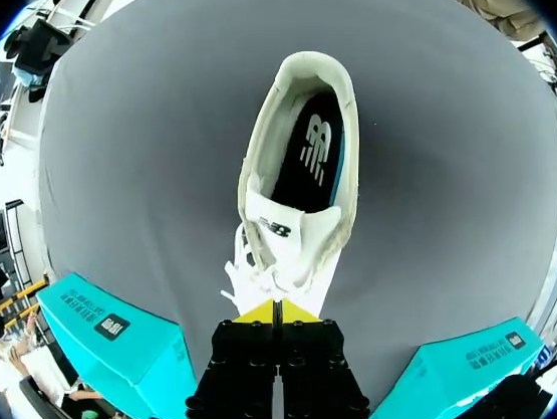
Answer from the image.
Could you estimate how far the tongue located at column 283, row 230 is from the camera?
Answer:
Looks like 12.1 cm.
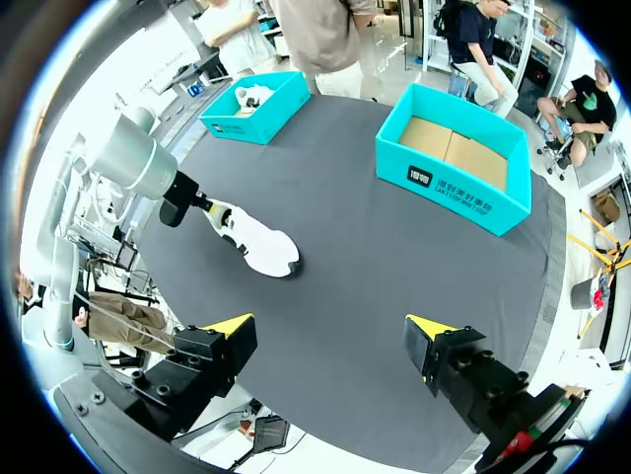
Could you estimate how far the sneaker located at column 259, row 242 is from the camera?
Answer:
Looks like 44.4 cm.
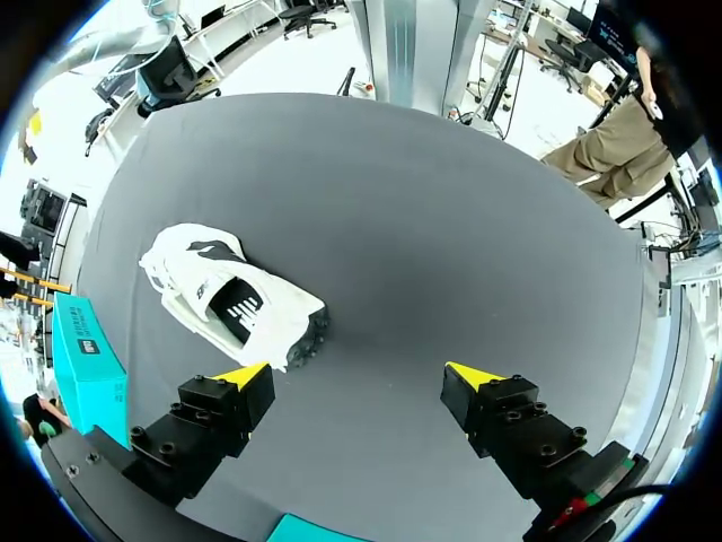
Could you estimate how far the shoe located at column 231, row 298 is from the camera?
Answer:
Looks like 23.6 cm.
